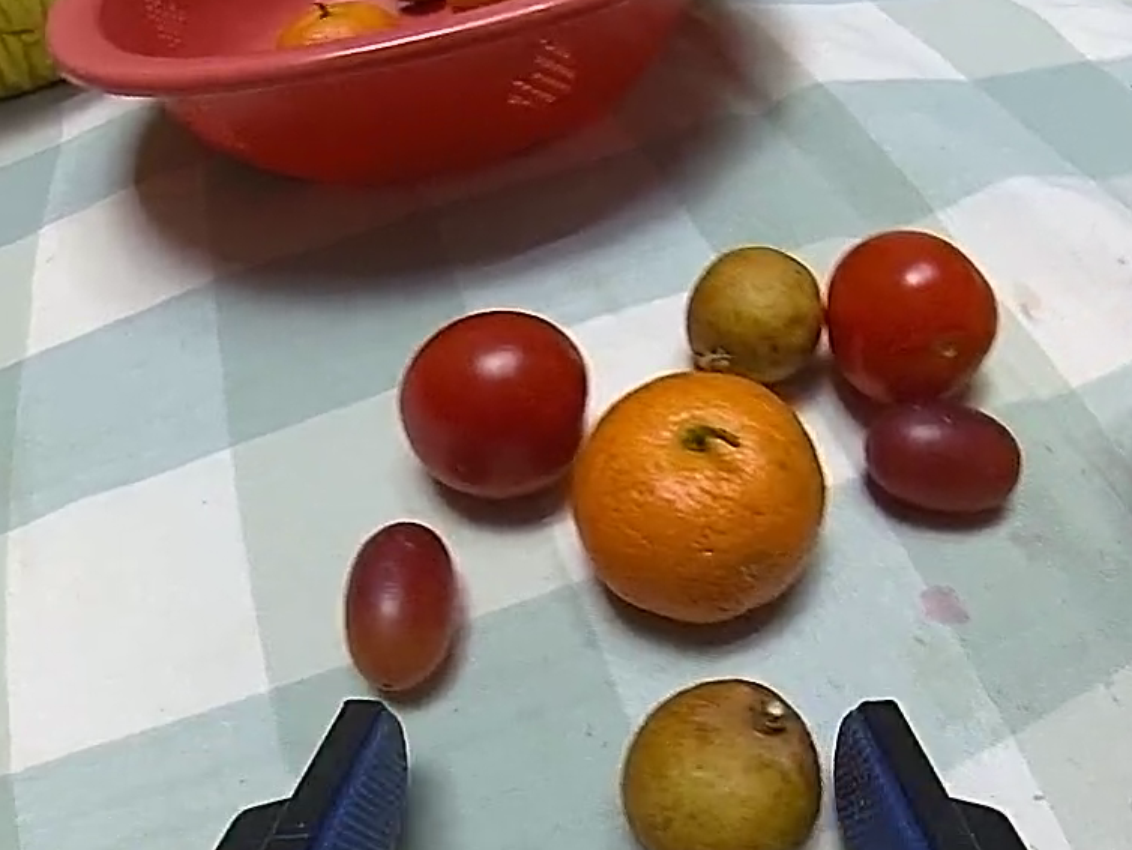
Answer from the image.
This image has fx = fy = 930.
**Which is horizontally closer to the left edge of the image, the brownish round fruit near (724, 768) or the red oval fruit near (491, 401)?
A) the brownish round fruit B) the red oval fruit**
B) the red oval fruit

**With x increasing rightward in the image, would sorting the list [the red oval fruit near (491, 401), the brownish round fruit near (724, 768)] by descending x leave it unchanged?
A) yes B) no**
B) no

